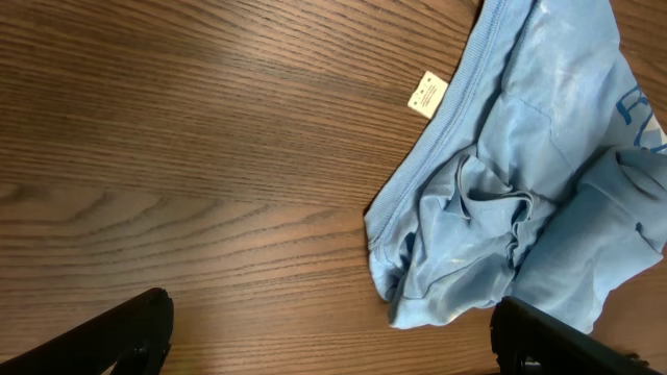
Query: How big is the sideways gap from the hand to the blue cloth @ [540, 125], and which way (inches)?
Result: right 6 inches
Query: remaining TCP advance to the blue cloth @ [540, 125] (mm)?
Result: 171 millimeters
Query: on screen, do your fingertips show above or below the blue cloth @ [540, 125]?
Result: below
